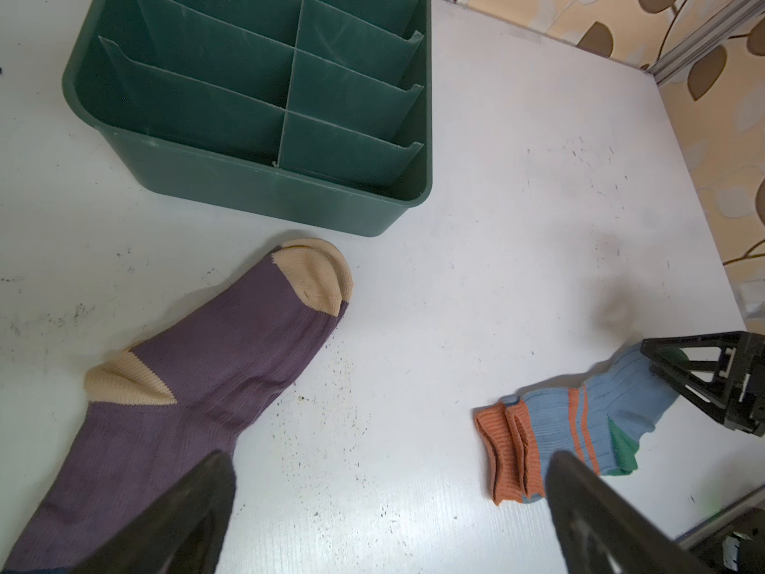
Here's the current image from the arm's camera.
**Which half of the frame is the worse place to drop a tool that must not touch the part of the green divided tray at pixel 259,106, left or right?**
Left

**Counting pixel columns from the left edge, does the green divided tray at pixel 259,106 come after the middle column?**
No

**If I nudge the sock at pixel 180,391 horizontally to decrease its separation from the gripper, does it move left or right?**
Right

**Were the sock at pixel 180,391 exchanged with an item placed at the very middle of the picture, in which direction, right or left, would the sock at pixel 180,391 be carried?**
Right

